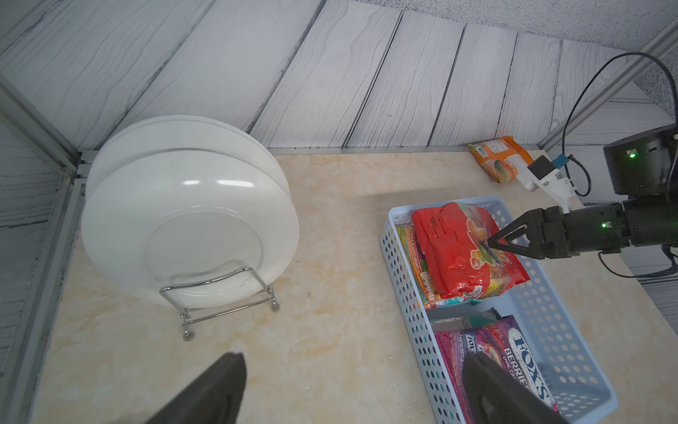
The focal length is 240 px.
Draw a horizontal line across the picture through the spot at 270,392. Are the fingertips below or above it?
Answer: Above.
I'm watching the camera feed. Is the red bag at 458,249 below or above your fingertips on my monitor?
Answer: Above.
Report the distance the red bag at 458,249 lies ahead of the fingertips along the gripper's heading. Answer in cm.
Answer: 22.8 centimetres.
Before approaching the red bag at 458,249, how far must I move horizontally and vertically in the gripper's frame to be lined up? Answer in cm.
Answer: Right by 16.0 centimetres and down by 9.7 centimetres.
